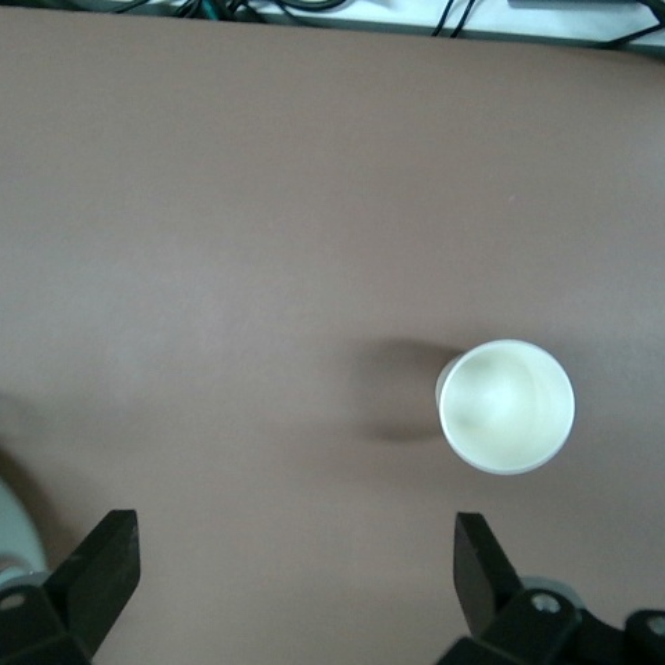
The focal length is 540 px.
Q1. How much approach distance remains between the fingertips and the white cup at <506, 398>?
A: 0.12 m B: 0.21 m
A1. B

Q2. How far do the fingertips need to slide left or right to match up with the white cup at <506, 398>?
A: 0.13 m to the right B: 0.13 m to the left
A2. A

